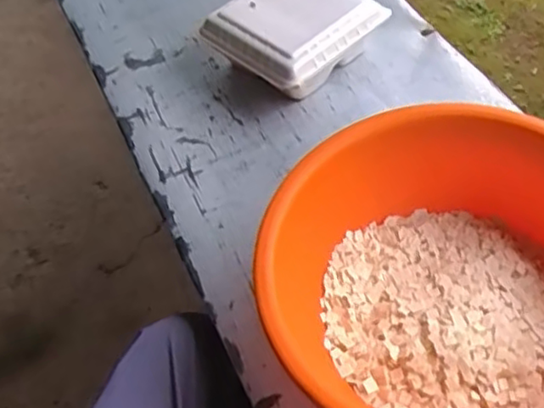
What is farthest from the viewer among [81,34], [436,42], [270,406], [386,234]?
[81,34]

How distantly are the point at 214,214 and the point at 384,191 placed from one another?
19.6 centimetres

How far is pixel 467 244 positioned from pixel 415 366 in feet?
0.456

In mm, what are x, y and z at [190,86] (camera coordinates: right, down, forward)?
(-102, -151, 867)

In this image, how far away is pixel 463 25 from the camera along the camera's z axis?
2.137 m

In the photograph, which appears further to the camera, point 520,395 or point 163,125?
point 163,125

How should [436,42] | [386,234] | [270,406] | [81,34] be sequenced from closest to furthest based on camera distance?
1. [270,406]
2. [386,234]
3. [436,42]
4. [81,34]

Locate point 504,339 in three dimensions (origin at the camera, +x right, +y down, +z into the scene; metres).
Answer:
(0.193, 0.113, 0.533)

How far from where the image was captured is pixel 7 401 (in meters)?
1.565

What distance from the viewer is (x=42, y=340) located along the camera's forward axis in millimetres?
1584

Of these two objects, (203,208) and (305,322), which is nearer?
(305,322)

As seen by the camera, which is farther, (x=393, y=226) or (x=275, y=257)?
(x=393, y=226)

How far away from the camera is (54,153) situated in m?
2.020

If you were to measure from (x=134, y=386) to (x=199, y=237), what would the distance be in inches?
6.25

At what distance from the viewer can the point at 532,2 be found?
2194mm

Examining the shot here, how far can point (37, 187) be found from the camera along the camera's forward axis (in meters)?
1.982

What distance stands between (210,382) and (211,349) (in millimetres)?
38

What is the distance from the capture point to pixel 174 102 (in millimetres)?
859

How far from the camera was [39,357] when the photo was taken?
5.154ft

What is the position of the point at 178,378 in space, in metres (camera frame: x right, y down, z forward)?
(-0.087, 0.166, 0.652)

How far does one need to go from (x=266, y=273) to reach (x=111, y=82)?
0.482 m

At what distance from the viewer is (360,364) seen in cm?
56.9

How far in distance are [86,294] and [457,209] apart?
1.218 m
